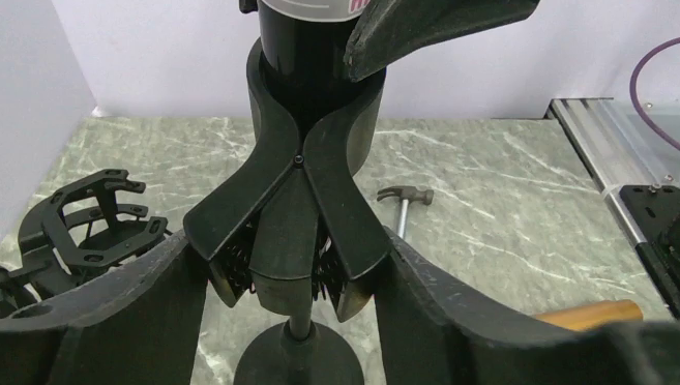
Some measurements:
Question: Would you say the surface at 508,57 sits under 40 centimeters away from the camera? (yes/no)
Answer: No

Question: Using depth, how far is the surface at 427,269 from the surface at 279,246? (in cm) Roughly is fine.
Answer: 4 centimeters

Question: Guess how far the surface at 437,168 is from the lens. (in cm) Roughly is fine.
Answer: 59 centimeters

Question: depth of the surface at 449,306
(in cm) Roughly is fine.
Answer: 8 centimeters

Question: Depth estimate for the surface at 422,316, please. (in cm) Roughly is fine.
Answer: 9 centimeters

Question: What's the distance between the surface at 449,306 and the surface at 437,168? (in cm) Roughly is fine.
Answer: 52 centimeters

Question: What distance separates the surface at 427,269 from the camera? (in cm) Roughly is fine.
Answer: 11 centimeters

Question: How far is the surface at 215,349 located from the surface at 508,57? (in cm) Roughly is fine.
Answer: 54 centimeters

